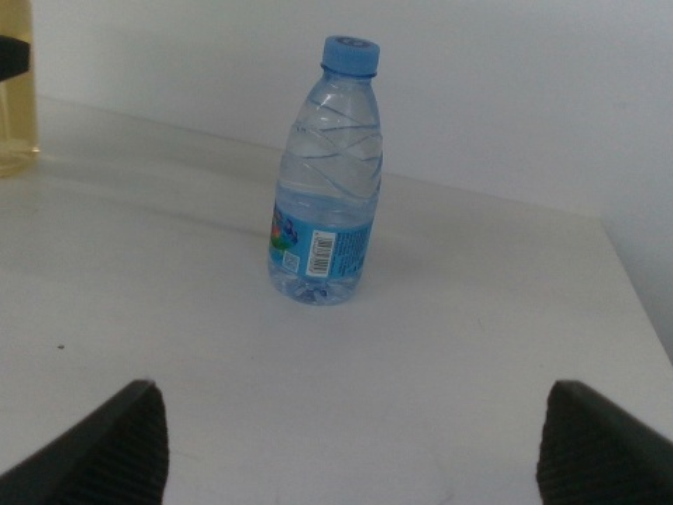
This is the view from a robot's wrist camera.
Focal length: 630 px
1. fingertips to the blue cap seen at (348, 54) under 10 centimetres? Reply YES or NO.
NO
